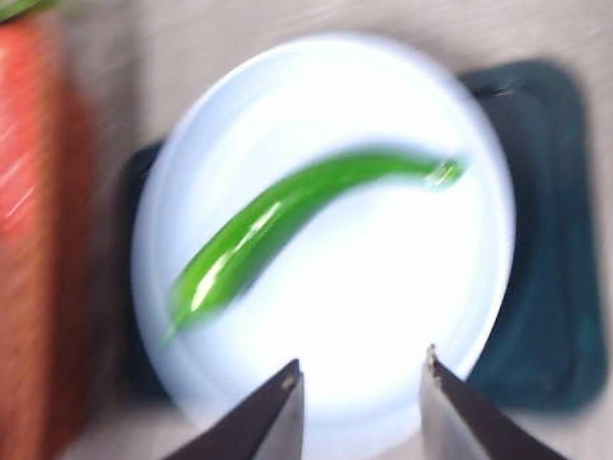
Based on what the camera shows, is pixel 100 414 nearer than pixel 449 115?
No

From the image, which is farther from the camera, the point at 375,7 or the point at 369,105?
the point at 375,7

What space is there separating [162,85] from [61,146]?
0.068 metres

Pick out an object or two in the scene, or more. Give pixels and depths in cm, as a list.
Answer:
- pale blue plate [380,286]: 28.6 cm
- pepper [284,213]: 29.0 cm

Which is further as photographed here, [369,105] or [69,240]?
[69,240]

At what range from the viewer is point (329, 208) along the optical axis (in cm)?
30.3

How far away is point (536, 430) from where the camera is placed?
248 mm

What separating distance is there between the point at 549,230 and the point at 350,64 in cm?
11.6

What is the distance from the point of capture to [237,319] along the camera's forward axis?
0.324 metres

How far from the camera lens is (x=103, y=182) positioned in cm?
39.9

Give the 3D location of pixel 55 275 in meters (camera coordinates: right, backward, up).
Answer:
(-0.137, -0.349, -0.026)

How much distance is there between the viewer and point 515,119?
265mm

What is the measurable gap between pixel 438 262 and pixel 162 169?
0.153 m

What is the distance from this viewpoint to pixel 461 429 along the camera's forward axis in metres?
0.095

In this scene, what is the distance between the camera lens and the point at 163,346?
0.353 m

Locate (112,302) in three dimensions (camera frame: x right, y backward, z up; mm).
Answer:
(-117, -381, -45)

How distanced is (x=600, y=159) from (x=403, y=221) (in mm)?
89

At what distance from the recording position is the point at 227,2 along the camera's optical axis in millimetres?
364
